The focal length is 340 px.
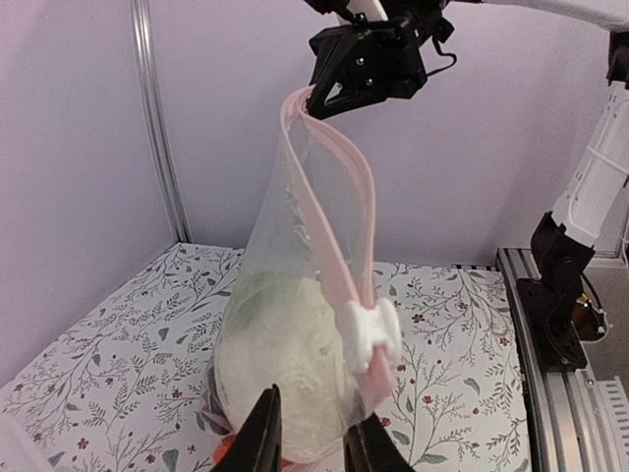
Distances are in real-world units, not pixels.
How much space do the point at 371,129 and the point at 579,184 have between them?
1.199 feet

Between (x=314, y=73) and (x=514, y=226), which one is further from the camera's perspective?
(x=514, y=226)

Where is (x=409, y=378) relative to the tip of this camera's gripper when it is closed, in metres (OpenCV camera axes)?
(0.116, 0.121, 0.267)

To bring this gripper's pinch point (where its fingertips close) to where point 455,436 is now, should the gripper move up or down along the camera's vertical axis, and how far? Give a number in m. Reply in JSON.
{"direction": "down", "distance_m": 0.157}

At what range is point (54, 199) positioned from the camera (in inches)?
18.56

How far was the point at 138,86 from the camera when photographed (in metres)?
0.63

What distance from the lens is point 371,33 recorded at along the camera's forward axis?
24.1 centimetres

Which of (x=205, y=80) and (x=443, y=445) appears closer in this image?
(x=443, y=445)

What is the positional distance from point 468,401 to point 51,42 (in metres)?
0.83

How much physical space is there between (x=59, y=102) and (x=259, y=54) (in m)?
0.39

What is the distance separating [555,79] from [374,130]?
34.9 cm

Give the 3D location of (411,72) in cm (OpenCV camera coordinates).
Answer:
(8.3, -13.3, 25.0)

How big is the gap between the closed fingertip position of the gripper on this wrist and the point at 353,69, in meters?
0.25

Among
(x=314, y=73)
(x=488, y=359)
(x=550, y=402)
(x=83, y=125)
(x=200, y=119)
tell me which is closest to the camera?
(x=314, y=73)

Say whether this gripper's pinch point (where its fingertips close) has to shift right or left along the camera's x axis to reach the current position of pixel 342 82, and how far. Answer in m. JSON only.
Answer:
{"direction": "right", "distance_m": 0.026}

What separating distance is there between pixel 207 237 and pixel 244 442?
0.77m

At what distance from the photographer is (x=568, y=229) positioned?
308 mm

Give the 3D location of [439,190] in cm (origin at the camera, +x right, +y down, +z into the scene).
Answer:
(23.6, -7.6, 58.3)

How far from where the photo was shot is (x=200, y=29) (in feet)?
1.91

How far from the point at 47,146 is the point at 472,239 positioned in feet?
2.64

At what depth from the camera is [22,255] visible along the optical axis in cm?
41.2

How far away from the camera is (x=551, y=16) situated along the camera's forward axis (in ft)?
1.25

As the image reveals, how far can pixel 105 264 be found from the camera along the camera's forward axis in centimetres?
59.2

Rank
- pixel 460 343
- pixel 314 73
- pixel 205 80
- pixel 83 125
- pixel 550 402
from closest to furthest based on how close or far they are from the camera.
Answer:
pixel 314 73 → pixel 550 402 → pixel 460 343 → pixel 83 125 → pixel 205 80

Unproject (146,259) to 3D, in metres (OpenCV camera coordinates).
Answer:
(-0.378, 0.063, 0.707)

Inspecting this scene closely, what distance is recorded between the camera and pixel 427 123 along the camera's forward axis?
1.771 ft

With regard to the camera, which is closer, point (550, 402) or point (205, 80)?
point (550, 402)
